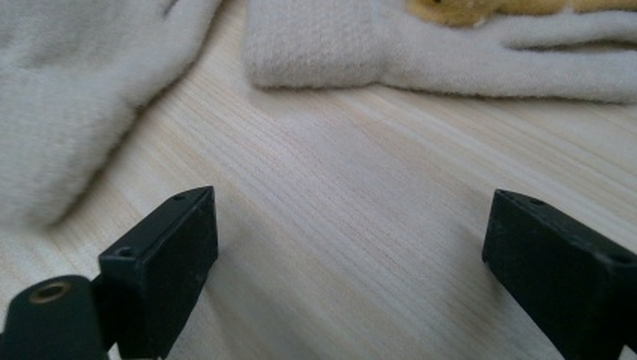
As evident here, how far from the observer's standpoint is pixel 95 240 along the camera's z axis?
0.10 m

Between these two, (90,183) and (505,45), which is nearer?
(90,183)

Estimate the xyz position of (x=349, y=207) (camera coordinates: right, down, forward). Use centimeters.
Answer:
(1.1, 0.9, 11.0)

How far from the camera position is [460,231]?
0.347 ft

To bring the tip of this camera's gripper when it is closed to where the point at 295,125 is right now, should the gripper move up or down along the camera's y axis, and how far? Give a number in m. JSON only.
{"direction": "up", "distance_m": 0.028}

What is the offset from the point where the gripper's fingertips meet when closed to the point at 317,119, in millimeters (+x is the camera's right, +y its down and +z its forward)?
(-9, -30, 15)

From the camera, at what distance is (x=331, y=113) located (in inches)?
5.08

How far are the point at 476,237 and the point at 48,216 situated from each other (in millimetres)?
141

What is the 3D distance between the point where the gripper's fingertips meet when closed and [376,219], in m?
0.01

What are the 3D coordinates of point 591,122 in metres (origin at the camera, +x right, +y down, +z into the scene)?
(0.107, -0.023, 0.127)

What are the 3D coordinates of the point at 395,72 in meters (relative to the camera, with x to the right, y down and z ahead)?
(0.031, -0.043, 0.131)

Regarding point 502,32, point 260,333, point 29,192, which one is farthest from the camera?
point 502,32

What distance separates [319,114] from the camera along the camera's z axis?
12.9cm

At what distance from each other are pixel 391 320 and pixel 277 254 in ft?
0.13

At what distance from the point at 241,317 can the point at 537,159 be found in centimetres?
11.5

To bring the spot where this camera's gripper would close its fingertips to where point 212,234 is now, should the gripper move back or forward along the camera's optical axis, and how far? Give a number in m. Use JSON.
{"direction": "back", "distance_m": 0.029}

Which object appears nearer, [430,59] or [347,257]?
[347,257]

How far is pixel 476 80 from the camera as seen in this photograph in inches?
5.12

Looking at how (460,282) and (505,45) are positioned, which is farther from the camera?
(505,45)

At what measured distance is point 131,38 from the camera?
0.14 metres

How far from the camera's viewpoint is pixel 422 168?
0.384ft

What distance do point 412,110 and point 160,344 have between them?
113 millimetres

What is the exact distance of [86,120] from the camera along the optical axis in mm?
120

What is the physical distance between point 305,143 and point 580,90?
11.3 cm

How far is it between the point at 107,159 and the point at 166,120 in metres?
0.03

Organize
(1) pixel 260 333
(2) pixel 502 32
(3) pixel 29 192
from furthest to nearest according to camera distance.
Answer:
(2) pixel 502 32 → (3) pixel 29 192 → (1) pixel 260 333

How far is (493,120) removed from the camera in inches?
5.01
